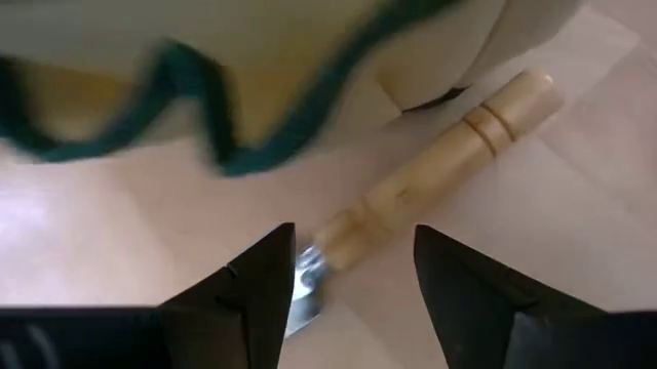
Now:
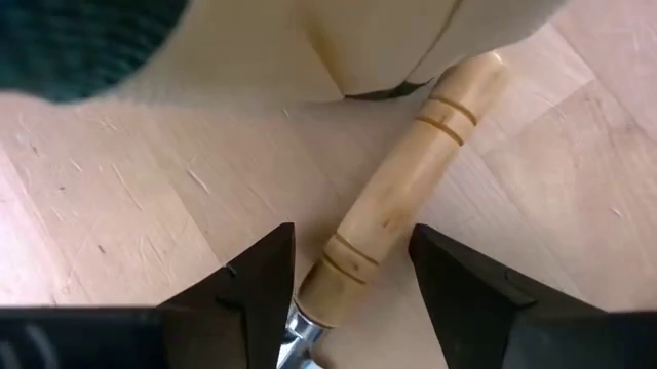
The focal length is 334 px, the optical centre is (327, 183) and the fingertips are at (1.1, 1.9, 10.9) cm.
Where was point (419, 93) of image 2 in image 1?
[466, 96]
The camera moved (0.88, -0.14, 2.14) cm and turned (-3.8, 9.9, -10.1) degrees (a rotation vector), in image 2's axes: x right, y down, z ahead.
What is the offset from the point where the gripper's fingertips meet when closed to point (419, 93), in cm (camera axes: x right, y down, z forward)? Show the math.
Match in image 1: (466, 96)
Lens distortion: small
Corrected for the turn = (466, 96) rotated by (3.8, -9.9, 10.1) degrees = (418, 98)
Disparity in y = 98 − 93 = 5 px, too small to triangulate
Estimated depth ≈ 10.9 cm
Right of the camera = (x − centre x) × depth ÷ focal length = (419 − 327) × 10.9 ÷ 334 = 3.0 cm
Down from the camera = (y − centre y) × depth ÷ focal length = (93 − 183) × 10.9 ÷ 334 = -2.9 cm
From the fingertips = (right, down, depth) − fingertips = (3.0, -2.9, 10.9) − (1.1, 1.9, 10.9) = (1.9, -4.8, 0.0) cm
Between the fingers? no
